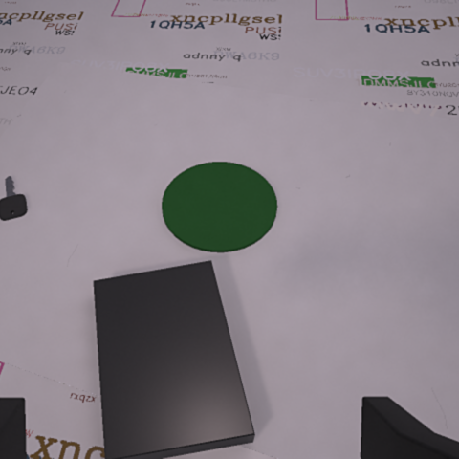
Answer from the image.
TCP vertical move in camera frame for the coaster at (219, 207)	up
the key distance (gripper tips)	13.3 in
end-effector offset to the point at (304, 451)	3.1 in to the right, 3.4 in down and 5.4 in forward
